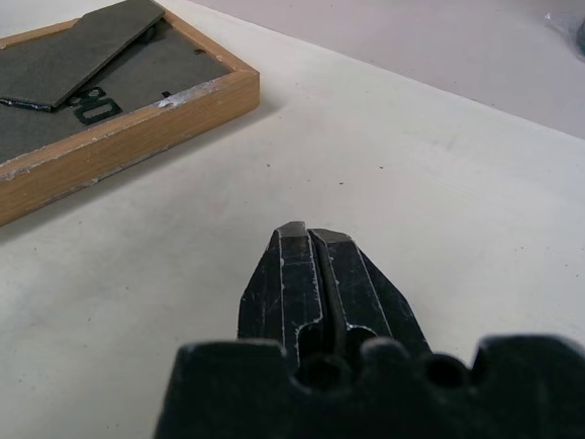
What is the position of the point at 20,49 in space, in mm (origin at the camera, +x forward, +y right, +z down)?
(224, -156, -98)

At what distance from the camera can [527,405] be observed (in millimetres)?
50

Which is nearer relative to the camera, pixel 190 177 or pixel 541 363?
pixel 541 363

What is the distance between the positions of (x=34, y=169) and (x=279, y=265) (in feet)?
0.433

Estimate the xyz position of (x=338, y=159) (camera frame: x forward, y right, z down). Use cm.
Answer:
(19.8, 2.3, -2.9)

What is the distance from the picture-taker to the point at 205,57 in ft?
0.732

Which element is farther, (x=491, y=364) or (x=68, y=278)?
(x=68, y=278)

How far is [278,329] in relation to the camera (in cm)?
6.4

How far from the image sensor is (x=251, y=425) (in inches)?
1.95

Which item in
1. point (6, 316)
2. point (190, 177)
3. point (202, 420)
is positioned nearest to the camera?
point (202, 420)

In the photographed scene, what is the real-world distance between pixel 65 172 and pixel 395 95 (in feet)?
0.599

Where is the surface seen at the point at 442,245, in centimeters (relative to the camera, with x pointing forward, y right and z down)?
(16.3, 6.0, 1.0)

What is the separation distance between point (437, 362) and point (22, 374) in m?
0.129

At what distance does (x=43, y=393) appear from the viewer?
0.120m

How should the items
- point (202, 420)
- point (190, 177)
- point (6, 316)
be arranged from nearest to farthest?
point (202, 420), point (6, 316), point (190, 177)

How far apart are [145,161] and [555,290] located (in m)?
0.184

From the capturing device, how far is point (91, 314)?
139 mm

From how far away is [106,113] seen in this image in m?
0.188

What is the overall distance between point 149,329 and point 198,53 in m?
0.160

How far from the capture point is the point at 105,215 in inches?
6.63

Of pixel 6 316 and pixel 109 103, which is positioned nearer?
pixel 6 316

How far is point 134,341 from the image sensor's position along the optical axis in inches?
5.26

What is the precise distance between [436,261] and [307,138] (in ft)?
0.300
